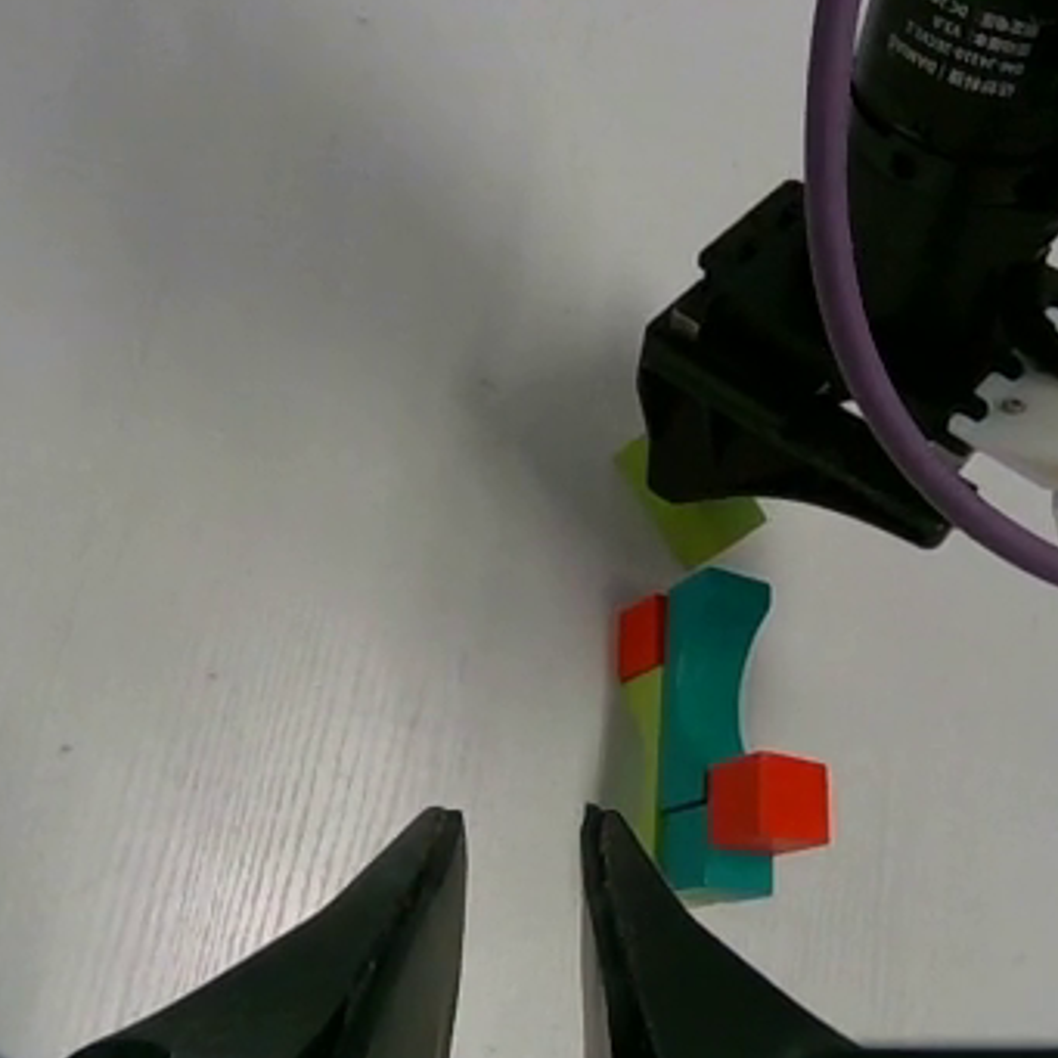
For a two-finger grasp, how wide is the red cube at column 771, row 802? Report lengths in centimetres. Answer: 3 centimetres wide.
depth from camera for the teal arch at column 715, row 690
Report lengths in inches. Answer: Roughly 15 inches from the viewpoint.
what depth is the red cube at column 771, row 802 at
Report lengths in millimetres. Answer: Its depth is about 340 millimetres.
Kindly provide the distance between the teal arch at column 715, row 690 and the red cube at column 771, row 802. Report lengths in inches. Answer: I'd say 2 inches.
